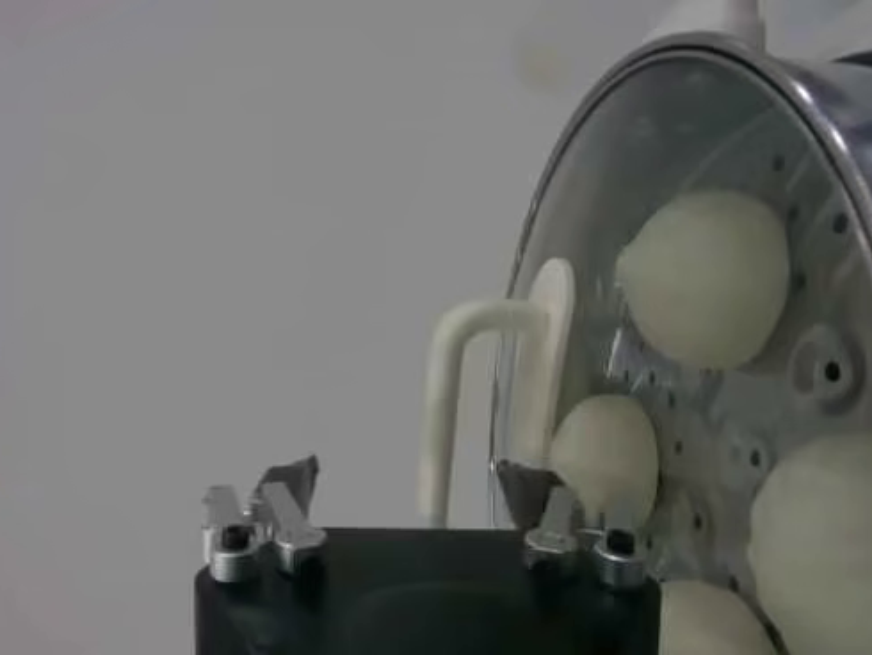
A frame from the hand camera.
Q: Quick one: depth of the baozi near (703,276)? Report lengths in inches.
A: 9.3
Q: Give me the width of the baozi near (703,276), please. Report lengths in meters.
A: 0.065
